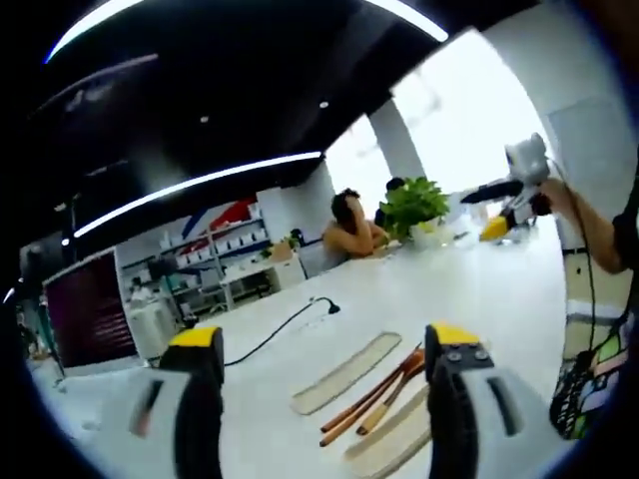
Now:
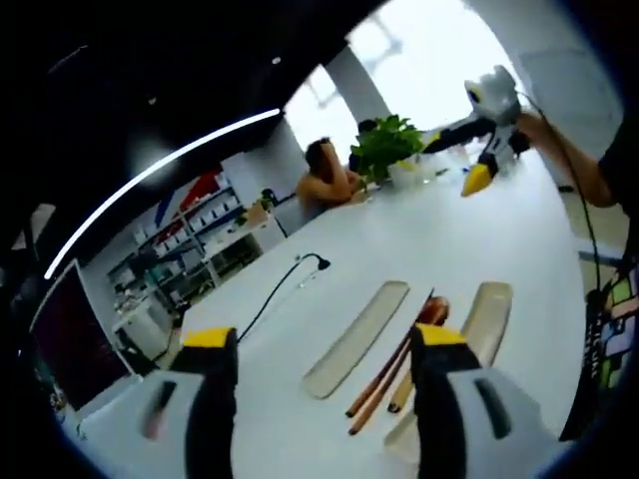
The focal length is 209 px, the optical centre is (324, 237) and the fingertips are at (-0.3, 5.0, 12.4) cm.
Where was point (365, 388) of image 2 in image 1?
[342, 412]
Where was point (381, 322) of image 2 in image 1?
[368, 366]
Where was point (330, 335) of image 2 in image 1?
[323, 369]
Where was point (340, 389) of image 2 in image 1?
[322, 410]
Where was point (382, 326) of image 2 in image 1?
[368, 369]
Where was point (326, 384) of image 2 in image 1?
[311, 405]
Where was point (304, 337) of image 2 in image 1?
[300, 367]
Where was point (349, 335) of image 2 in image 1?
[339, 372]
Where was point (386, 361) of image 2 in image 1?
[365, 395]
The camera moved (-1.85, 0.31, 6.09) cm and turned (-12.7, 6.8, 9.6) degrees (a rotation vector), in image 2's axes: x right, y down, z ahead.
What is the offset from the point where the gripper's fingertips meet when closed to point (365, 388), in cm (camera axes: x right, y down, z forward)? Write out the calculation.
Match in image 1: (342, 412)
Lens distortion: too large to triangulate
Estimated depth ≈ 19.8 cm
Right of the camera ≈ 4.9 cm
Down from the camera ≈ 18.2 cm
From the fingertips = (right, down, depth) − fingertips = (4.9, 18.2, 19.8) − (-0.3, 5.0, 12.4) = (5.2, 13.2, 7.4) cm
Would closing now pinch that exact spot? no
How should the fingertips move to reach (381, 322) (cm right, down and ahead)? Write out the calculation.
Match in image 1: (368, 366)
Lens distortion: too large to triangulate
Estimated depth ≈ 29.4 cm
Right of the camera ≈ 8.8 cm
Down from the camera ≈ 13.2 cm
From the fingertips = (right, down, depth) − fingertips = (8.8, 13.2, 29.4) − (-0.3, 5.0, 12.4) = (9.1, 8.2, 17.0) cm
Would closing now pinch that exact spot? no
